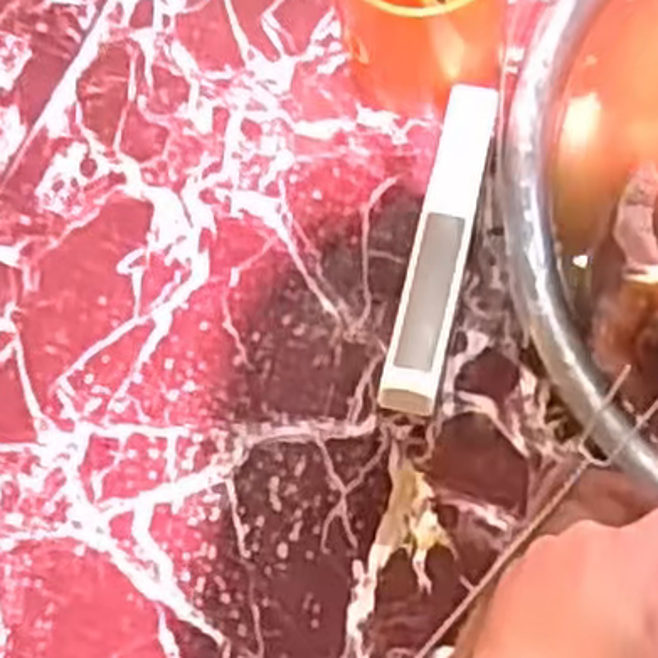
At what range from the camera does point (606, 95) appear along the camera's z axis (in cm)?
62.7

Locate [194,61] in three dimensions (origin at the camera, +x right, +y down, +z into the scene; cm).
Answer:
(-7.3, -14.7, 64.6)

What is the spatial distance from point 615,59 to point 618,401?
19.5 centimetres

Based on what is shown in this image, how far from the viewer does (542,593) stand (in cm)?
43.6

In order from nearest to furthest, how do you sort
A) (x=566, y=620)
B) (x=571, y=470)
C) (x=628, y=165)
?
1. (x=566, y=620)
2. (x=571, y=470)
3. (x=628, y=165)

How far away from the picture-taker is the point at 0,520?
0.60 meters

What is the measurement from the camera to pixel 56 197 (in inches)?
25.05

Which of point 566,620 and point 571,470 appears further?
point 571,470

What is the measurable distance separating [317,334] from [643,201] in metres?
0.19

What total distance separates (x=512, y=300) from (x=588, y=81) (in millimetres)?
136

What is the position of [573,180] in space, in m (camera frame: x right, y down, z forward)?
(0.133, -0.081, 0.619)

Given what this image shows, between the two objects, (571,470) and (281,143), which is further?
(281,143)

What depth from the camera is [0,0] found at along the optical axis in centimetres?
66.6

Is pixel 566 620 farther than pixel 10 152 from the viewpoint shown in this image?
No

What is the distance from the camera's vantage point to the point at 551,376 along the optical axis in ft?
1.91

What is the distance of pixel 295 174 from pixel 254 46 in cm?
7.9

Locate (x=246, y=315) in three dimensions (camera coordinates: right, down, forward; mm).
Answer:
(-43, -7, 611)

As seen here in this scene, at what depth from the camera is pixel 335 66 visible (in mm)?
638

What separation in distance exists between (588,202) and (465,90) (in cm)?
9.8

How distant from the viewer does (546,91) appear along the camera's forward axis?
608 millimetres

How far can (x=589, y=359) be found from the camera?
0.59m

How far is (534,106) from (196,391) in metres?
0.23

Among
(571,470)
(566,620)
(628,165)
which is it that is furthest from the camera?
(628,165)
